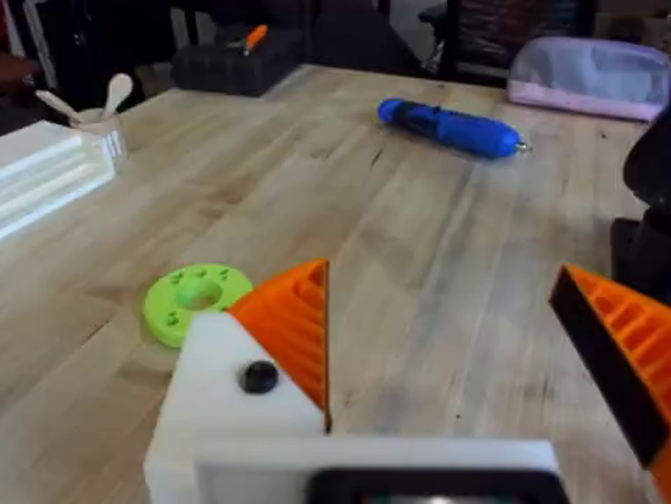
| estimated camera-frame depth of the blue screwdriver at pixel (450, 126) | 675 millimetres |
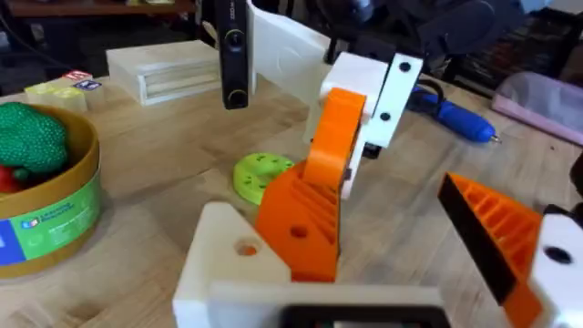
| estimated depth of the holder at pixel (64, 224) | 272 millimetres |
